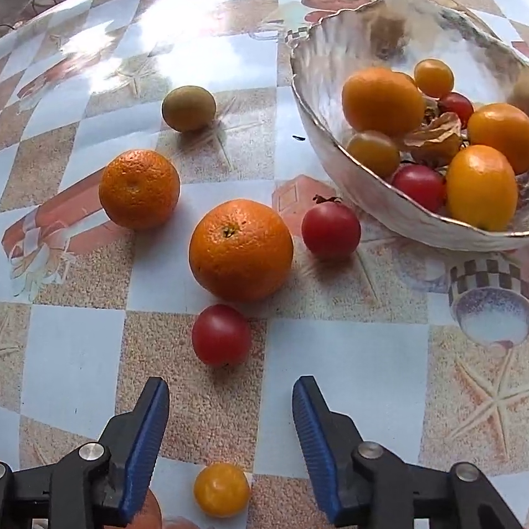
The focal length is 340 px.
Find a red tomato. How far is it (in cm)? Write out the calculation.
Pixel: (221, 334)
Opposite edges: (216, 304), (225, 365)
Span in pixels = sqrt((225 - 216)^2 + (365 - 304)^2) = 62 px
True span: about 2.2 cm
Distance from the camera = focal length * true span / span in pixels = 340 * 2.2 / 62 = 12.1 cm
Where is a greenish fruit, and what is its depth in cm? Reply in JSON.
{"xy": [188, 109], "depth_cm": 14.8}
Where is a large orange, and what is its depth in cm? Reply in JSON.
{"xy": [240, 250], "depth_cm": 11.1}
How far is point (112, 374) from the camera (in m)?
0.148
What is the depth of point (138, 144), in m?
0.174
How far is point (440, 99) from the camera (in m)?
0.116
